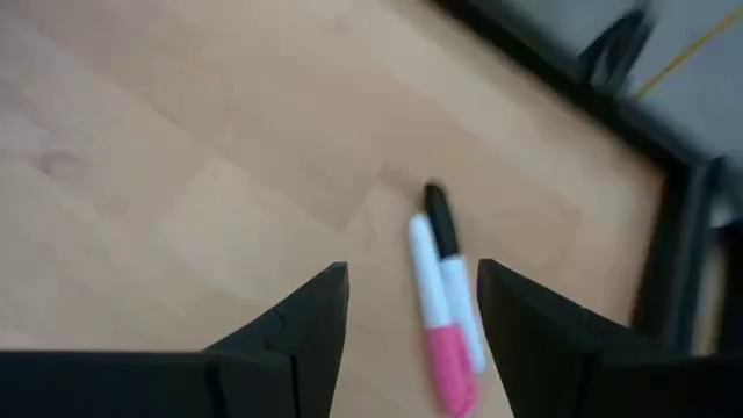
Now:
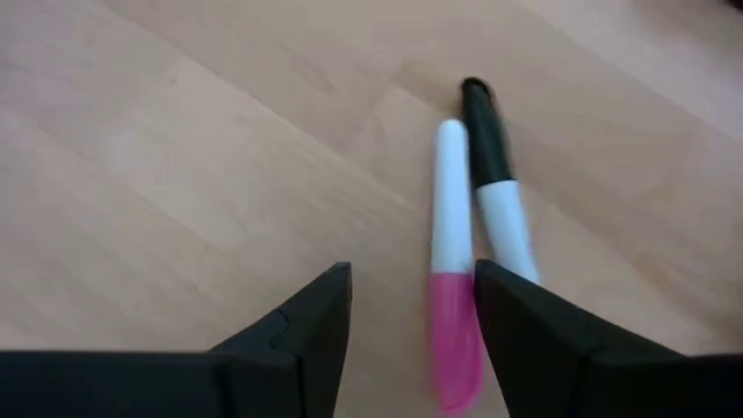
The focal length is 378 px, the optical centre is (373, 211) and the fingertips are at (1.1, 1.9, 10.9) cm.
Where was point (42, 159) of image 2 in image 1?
[110, 234]
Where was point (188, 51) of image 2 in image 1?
[225, 155]
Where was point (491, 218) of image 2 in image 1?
[450, 286]
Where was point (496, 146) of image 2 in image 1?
[450, 232]
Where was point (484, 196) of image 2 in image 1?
[446, 269]
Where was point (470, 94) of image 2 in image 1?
[433, 193]
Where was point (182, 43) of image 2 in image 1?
[220, 147]
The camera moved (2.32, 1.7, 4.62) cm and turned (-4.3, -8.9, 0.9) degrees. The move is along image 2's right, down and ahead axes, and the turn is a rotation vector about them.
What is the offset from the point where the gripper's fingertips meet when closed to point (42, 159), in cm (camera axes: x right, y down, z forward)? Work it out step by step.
In image 1: (110, 234)
Lens distortion: small
Without the rotation = (110, 234) rotated by (4.3, 8.9, -0.9) degrees = (190, 208)
Shift in x = 190 - 42 = 148 px
Pixels from centre = 190 - 373 = -183 px
Depth = (focal length × move right - pixels from centre × move ahead) / shift = (378 × 2.32 - (-183) × 4.62) / 148 = (876.96 - (-845.46)) / 148 = 1722.42 / 148 = 11.6 cm
Right of the camera = (x - centre x) × depth / focal length = (42 - 373) × 11.6 / 378 = -10.2 cm
Down from the camera = (y - centre y) × depth / focal length = (159 - 211) × 11.6 / 378 = -1.6 cm
From the fingertips = (right, down, depth) - fingertips = (-10.2, -1.6, 11.6) - (1.1, 1.9, 10.9) = (-11.3, -3.5, 0.7) cm
Would the fingertips close on that exact spot? no
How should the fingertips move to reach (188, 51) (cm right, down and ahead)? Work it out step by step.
In image 1: (225, 155)
Lens distortion: small
Without the rotation = (225, 155) rotated by (4.3, 8.9, -0.9) degrees = (287, 131)
Shift in x = 287 - 188 = 99 px
Pixels from centre = 287 - 373 = -86 px
Depth = (focal length × move right - pixels from centre × move ahead) / shift = (378 × 2.32 - (-86) × 4.62) / 99 = (876.96 - (-397.32)) / 99 = 1274.28 / 99 = 12.9 cm
Right of the camera = (x - centre x) × depth / focal length = (188 - 373) × 12.9 / 378 = -6.3 cm
Down from the camera = (y - centre y) × depth / focal length = (51 - 211) × 12.9 / 378 = -5.5 cm
From the fingertips = (right, down, depth) - fingertips = (-6.3, -5.5, 12.9) - (1.1, 1.9, 10.9) = (-7.4, -7.4, 2.0) cm
Would the fingertips close on that exact spot? no
